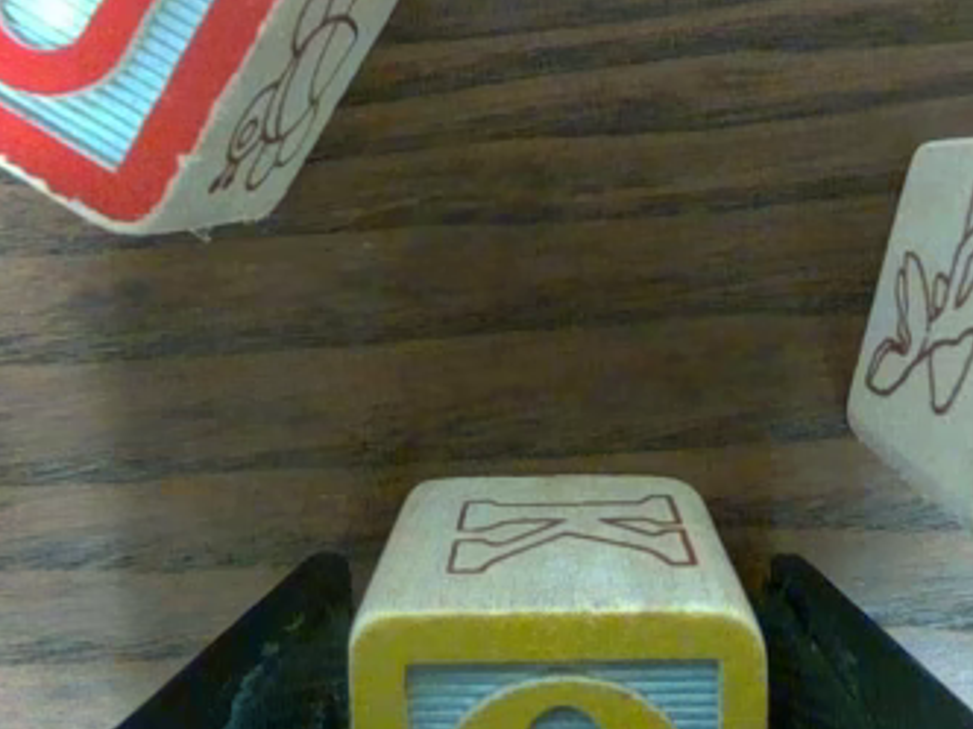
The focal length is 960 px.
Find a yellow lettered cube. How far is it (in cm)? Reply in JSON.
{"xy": [558, 648], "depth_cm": 6.7}
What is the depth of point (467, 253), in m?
0.095
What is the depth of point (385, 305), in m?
0.095
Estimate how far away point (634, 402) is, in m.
0.096
